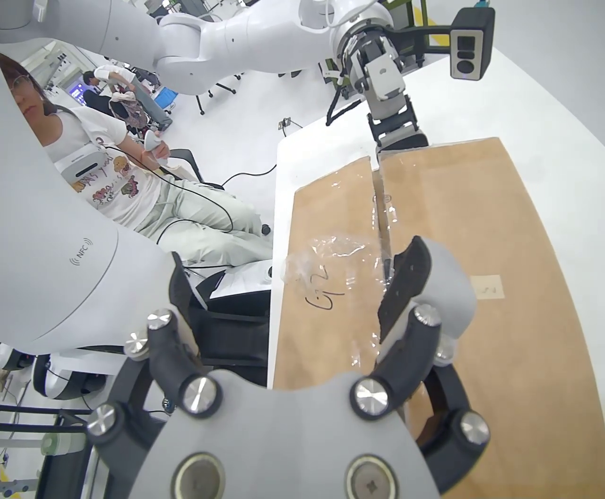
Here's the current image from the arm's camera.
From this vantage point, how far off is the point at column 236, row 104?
about 277.5 cm
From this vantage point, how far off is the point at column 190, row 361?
about 6.6 cm
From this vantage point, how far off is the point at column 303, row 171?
about 60.2 cm
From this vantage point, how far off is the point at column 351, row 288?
about 22.4 cm
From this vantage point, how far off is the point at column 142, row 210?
about 87.1 cm
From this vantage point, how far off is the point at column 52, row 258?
about 24.4 cm
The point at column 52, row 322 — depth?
about 25.7 cm
